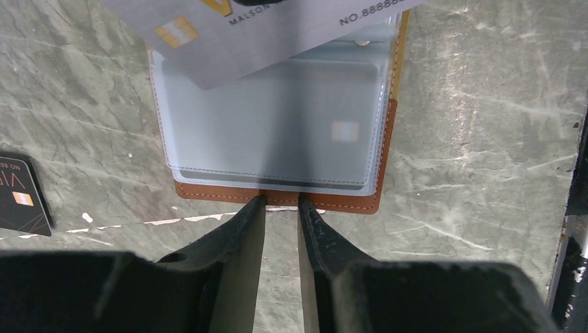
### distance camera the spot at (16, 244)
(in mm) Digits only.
203

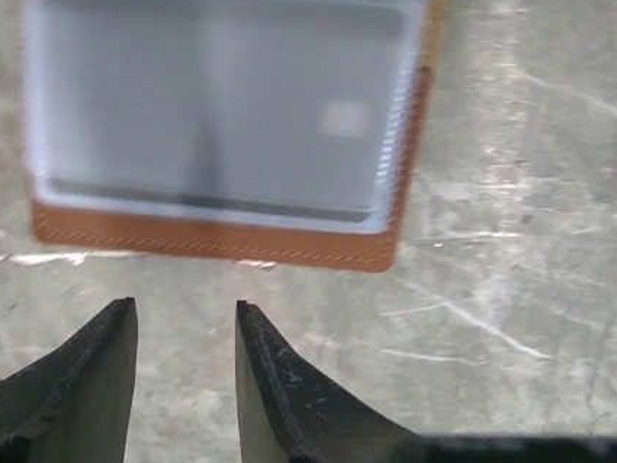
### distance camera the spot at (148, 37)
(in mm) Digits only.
149

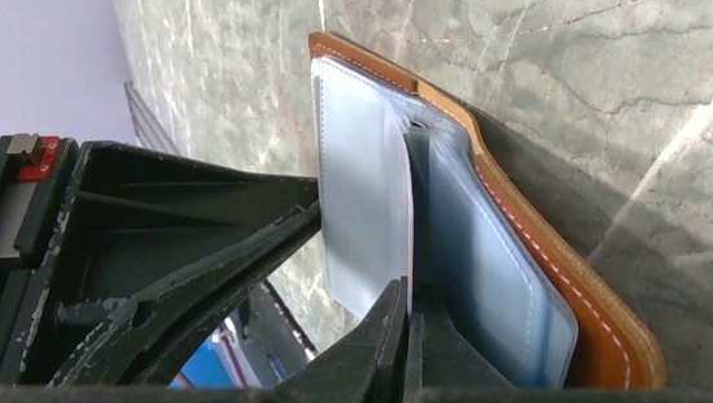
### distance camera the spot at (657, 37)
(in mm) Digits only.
85

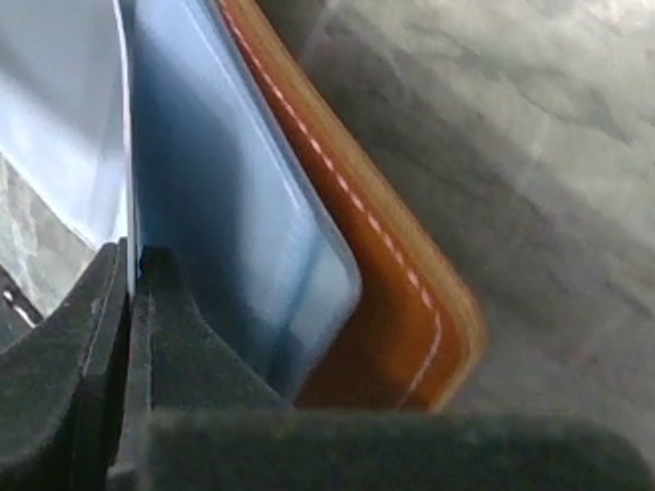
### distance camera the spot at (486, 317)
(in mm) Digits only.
124

